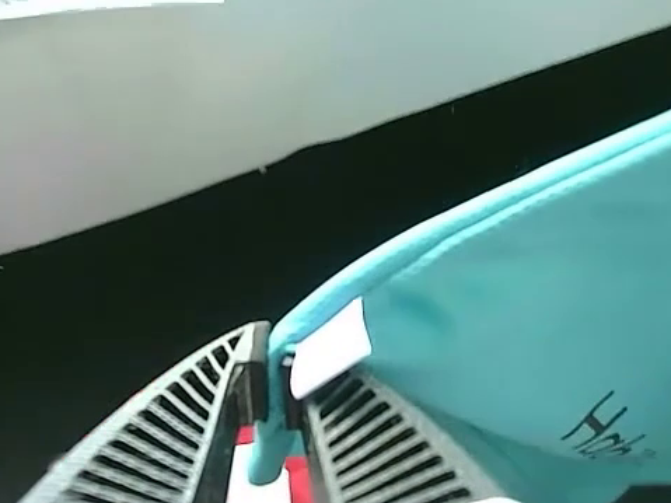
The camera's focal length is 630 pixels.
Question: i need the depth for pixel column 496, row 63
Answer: 21.6 inches

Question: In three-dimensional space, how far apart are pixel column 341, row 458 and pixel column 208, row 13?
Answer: 18.0 inches

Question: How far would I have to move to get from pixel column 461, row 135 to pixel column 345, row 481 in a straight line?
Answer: 20.7 inches

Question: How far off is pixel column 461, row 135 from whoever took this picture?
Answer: 23.0 inches

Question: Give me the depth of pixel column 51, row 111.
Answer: 21.2 inches

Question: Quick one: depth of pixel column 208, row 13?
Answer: 19.2 inches

